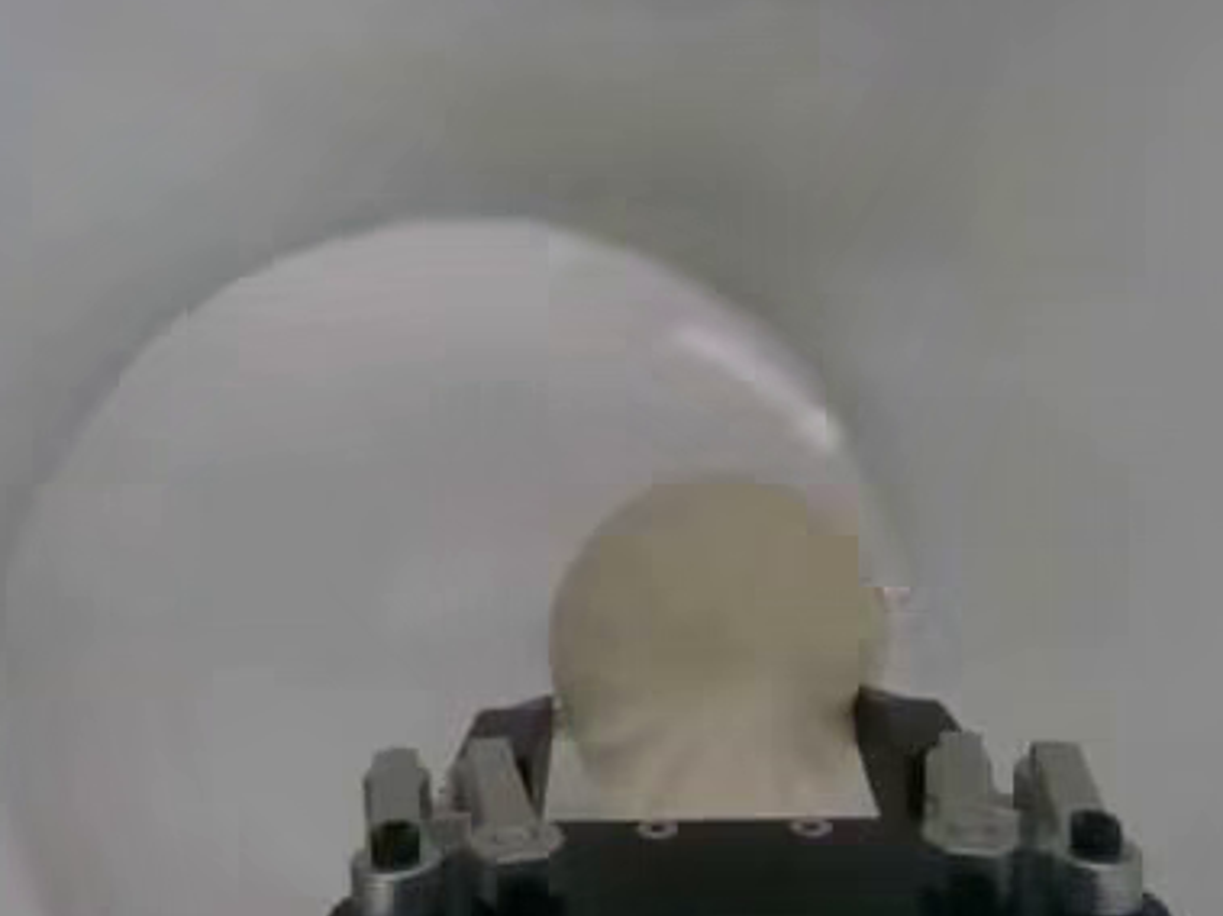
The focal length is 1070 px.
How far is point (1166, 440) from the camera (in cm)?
47.9
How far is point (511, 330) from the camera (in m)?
0.377
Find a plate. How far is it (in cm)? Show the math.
Pixel: (269, 578)
Edges: (30, 863), (712, 301)
Size in pixels = √((712 − 30)² + (863 − 301)²) = 884 px
Actual size ≈ 29.0 cm
Distance from the camera = focal length × actual size ÷ size in pixels = 1070 × 29.0 ÷ 884 = 35.1 cm
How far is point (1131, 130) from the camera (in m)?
0.479
